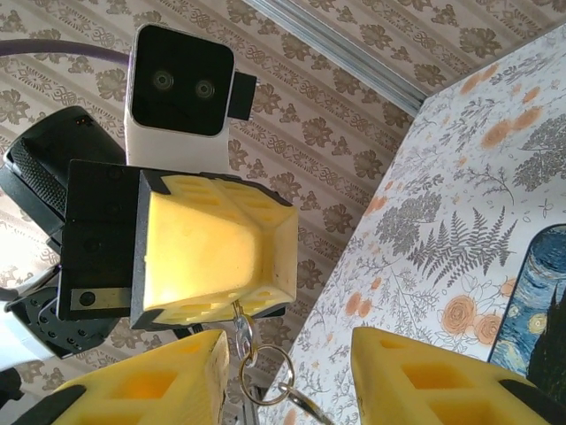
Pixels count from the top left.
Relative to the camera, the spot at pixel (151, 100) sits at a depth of 148 mm.
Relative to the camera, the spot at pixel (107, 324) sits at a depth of 230 mm.
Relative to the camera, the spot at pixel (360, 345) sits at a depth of 84 mm.
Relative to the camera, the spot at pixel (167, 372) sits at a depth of 72 mm.
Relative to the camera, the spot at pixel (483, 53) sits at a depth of 584 mm.
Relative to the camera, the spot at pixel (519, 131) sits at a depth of 390 mm.
